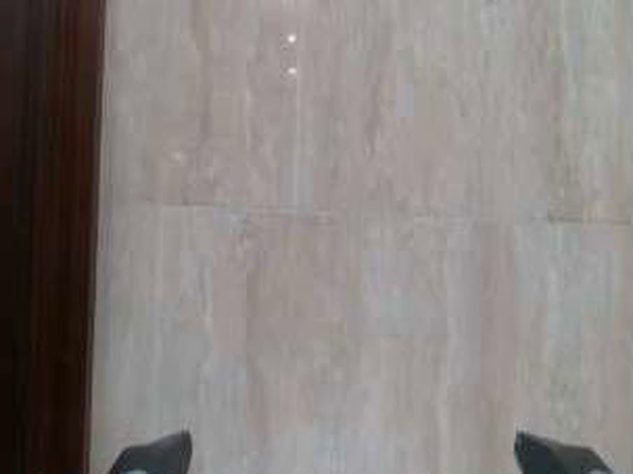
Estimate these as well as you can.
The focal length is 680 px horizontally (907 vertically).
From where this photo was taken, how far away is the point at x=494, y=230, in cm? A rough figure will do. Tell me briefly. I'd estimate 62 centimetres.
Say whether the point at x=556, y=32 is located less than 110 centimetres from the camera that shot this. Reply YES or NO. YES
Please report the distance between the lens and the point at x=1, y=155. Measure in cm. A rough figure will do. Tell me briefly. Approximately 72 centimetres.
